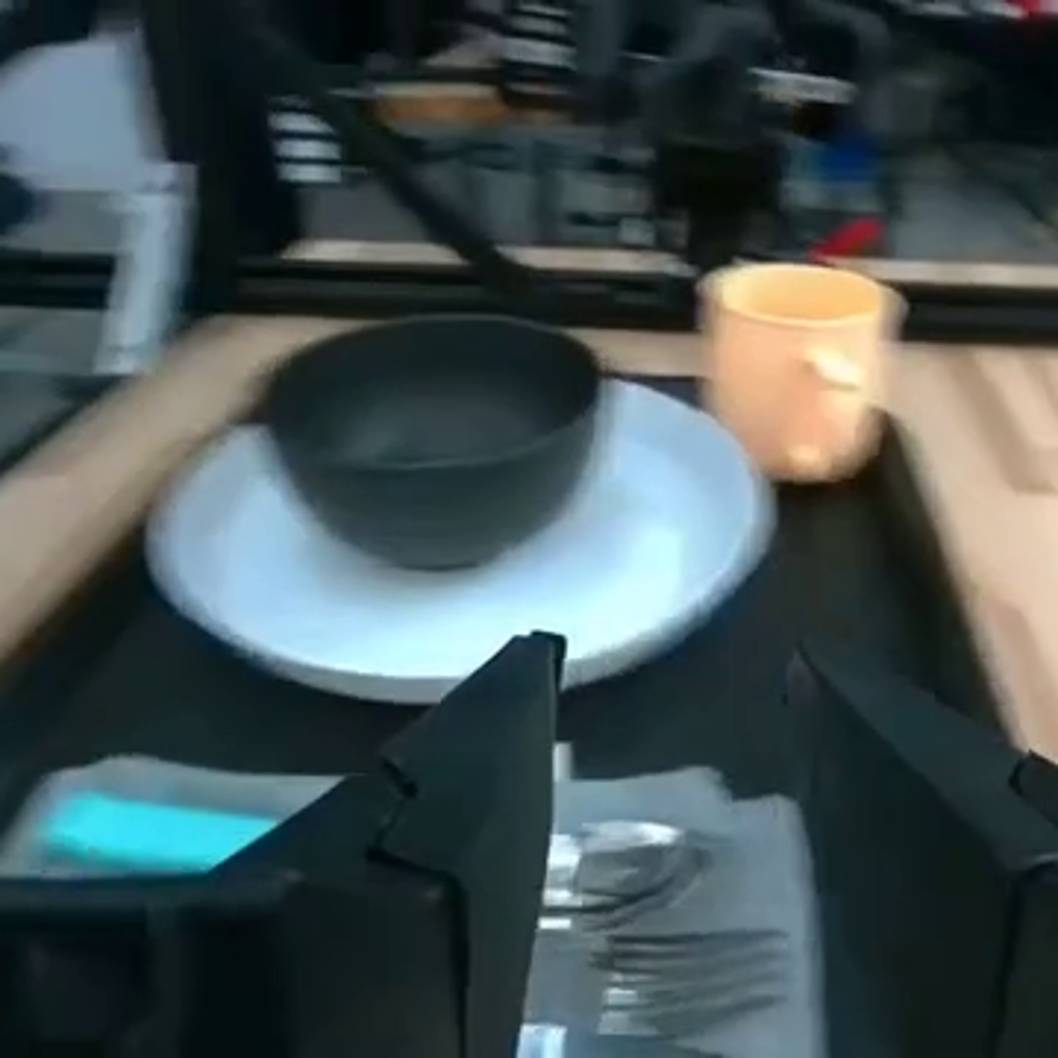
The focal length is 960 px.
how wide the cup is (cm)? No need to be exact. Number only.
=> 9
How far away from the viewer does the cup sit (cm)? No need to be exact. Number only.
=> 43
